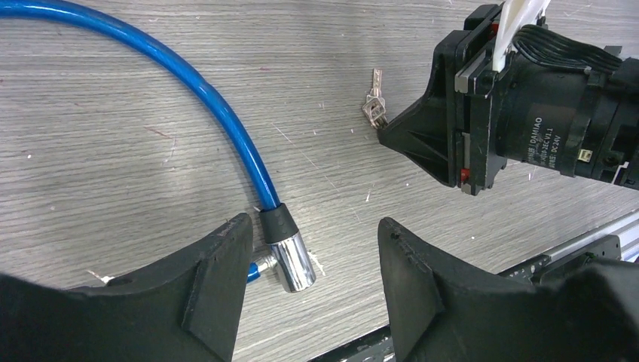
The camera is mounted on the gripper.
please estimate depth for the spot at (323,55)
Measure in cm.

25.6

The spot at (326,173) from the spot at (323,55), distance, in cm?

9.3

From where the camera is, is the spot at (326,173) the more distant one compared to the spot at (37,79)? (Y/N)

Y.

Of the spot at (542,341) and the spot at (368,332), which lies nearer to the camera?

spot at (542,341)

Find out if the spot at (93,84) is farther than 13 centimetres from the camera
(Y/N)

Y.

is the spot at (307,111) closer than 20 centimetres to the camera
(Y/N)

N.

